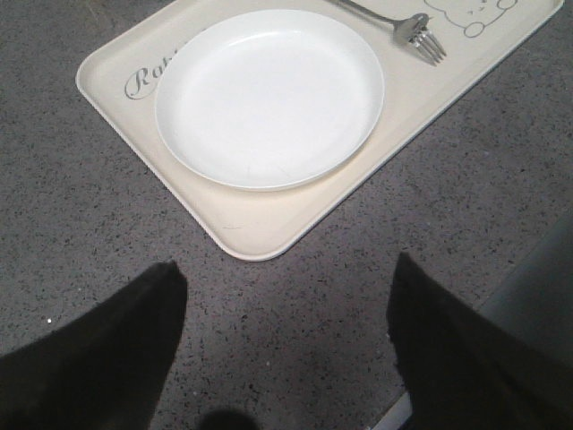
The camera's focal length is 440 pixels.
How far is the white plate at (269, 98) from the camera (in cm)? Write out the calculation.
Physical size ≈ 18.2 cm
Opposite edges: (156, 100), (382, 100)
Size in pixels = 382 − 156 = 226 px
Depth = focal length × physical size / size in pixels = 440 × 18.2 / 226 = 35.4 cm
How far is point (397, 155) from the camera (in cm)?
33.4
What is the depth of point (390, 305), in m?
0.117
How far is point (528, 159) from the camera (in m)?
0.321
